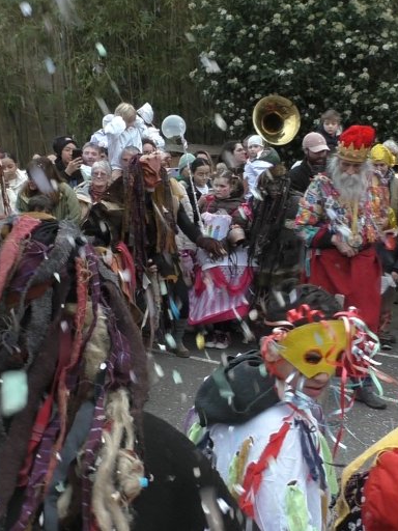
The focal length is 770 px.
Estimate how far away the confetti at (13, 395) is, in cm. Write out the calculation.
Endpoints: (10, 370), (12, 415)
Actual span ≈ 9.0 cm
Apparent span = √((12 - 10)² + (415 - 370)²) = 45 px
Depth = focal length × actual span / apparent span = 770 × 9.0 / 45 = 154.0 cm
